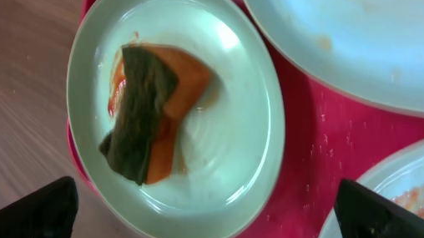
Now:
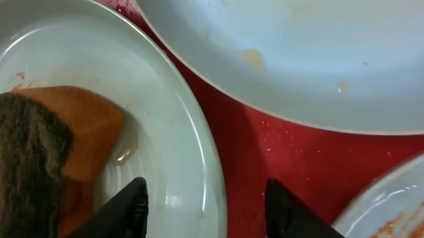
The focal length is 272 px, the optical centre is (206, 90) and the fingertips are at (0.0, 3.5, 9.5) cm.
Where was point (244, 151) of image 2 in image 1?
[303, 115]
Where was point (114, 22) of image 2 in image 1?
[216, 0]
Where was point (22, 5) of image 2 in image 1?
out of view
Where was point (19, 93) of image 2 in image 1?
[143, 46]
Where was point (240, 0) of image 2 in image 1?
out of view
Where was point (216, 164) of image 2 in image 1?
[280, 121]
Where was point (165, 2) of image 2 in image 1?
out of view
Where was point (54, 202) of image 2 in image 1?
[152, 129]
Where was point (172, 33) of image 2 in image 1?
[262, 15]
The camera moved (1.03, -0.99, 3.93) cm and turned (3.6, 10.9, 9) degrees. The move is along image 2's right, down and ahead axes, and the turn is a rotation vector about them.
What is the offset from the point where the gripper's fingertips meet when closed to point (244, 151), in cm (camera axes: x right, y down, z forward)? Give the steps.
Match in image 1: (303, 115)
Lens distortion: small
With the camera's turn undone = (303, 115) rotated by (-3.6, -10.9, -9) degrees = (252, 120)
Parallax in y = 120 - 151 = -31 px
Pixels from centre = 120 - 90 = 30 px
Depth = (focal length * move down - pixels from centre * move ahead) / parallax = (272 * (-0.99) - 30 * 3.93) / (-31) = (-269.28 - 117.9) / (-31) = -387.18 / (-31) = 12.5 cm
Right of the camera = (x - centre x) * depth / focal length = (244 - 206) * 12.5 / 272 = 1.7 cm
Down from the camera = (y - centre y) * depth / focal length = (151 - 90) * 12.5 / 272 = 2.8 cm
Offset = (right, down, depth) - fingertips = (1.7, 2.8, 12.5) - (0.0, 3.5, 9.5) = (1.7, -0.7, 3.0) cm
Would the fingertips close on that exact spot? no
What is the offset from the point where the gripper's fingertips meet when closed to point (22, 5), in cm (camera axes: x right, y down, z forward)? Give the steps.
Match in image 1: out of view, so can't triangulate
Depth: about 13.3 cm
Right of the camera = (x - centre x) * depth / focal length = (22 - 206) * 13.3 / 272 = -9.0 cm
Down from the camera = (y - centre y) * depth / focal length = (5 - 90) * 13.3 / 272 = -4.2 cm
Offset = (right, down, depth) - fingertips = (-9.0, -4.2, 13.3) - (0.0, 3.5, 9.5) = (-9.0, -7.7, 3.8) cm
Would the fingertips close on that exact spot? no
